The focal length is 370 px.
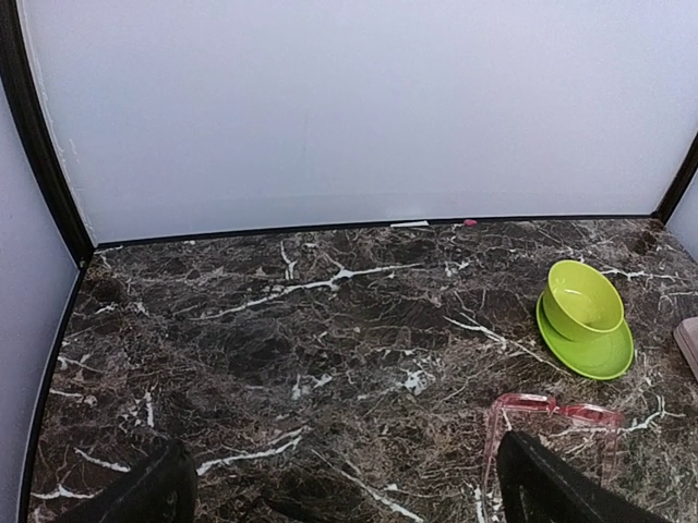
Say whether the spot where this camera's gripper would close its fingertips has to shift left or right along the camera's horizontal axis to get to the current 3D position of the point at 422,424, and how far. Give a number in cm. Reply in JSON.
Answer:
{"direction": "right", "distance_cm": 7.6}

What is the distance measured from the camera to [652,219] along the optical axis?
2.081 ft

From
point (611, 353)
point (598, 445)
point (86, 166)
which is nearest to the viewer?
point (598, 445)

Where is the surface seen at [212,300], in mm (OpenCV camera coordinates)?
(-150, 44, 421)

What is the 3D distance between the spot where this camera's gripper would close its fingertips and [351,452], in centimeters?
24.2

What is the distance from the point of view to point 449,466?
295 mm

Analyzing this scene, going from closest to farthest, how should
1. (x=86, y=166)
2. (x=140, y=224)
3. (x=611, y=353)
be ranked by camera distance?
(x=611, y=353) → (x=86, y=166) → (x=140, y=224)

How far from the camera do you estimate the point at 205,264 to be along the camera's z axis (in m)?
0.464

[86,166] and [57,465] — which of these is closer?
[57,465]

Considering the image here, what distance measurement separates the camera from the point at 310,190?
1.661ft

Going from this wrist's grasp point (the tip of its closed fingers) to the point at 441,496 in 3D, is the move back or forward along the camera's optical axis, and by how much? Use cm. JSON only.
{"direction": "forward", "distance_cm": 18.3}

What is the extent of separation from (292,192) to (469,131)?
0.261 m

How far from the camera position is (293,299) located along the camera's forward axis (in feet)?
1.415

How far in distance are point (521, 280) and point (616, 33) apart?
417mm

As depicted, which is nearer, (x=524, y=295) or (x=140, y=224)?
(x=524, y=295)

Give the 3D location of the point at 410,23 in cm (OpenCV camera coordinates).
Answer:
(8.2, -27.7, 36.7)

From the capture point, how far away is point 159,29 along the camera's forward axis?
32.4cm

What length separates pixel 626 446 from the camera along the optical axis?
29.4 cm

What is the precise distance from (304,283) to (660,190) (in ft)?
2.683

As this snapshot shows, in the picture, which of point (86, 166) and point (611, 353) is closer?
point (611, 353)

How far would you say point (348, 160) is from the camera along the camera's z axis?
0.485 m

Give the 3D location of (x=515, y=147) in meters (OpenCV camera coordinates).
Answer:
(0.266, -0.174, 0.507)

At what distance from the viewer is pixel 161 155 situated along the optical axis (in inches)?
16.91

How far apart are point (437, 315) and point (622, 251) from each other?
41.6cm

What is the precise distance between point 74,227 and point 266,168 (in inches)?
11.98

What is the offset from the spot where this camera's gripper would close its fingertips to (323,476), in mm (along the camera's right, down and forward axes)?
(-17, 130, 195)
